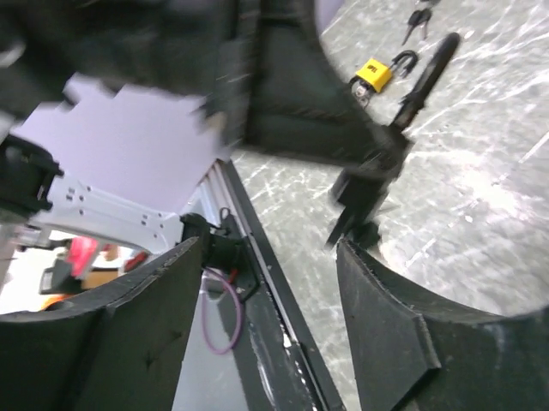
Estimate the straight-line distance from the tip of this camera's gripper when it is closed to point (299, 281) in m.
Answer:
0.389

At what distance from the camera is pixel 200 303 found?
0.697 m

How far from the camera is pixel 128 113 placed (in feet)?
2.319

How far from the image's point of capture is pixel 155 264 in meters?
0.111

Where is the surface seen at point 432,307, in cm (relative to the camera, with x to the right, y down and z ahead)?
(3.4, 2.3, 7.4)

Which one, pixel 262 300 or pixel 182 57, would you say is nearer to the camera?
pixel 182 57

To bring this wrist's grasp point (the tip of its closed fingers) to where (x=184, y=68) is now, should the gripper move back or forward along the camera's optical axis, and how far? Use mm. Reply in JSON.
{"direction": "forward", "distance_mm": 27}

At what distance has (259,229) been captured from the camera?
0.643 meters

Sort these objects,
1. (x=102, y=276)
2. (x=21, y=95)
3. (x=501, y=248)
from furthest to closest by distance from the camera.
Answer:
1. (x=102, y=276)
2. (x=501, y=248)
3. (x=21, y=95)

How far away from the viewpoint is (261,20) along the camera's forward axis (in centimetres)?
14.5

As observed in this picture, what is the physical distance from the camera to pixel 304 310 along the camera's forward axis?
498 mm

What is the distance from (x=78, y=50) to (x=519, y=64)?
1.450 feet

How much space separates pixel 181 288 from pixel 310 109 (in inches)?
3.77

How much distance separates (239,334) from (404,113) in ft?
1.666

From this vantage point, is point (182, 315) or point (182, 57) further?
point (182, 57)

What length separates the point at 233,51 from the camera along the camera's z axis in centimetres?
14.3

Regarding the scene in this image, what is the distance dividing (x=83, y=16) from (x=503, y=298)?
1.308 feet

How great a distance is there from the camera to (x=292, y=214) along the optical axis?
0.587 m

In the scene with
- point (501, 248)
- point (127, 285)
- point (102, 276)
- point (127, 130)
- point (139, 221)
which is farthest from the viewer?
point (102, 276)

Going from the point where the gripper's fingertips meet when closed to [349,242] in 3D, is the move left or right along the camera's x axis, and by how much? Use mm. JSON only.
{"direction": "right", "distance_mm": 33}

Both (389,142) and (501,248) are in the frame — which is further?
(501,248)

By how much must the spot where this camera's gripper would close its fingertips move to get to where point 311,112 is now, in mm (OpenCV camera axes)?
(20, -60, 6)

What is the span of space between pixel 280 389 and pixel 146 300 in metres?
0.456

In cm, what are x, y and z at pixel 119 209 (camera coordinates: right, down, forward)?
(-22.9, 0.8, 47.8)

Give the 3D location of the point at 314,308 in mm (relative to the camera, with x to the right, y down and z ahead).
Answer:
(48, 151, 484)

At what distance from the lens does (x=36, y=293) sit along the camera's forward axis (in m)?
2.321

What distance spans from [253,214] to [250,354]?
0.259 m
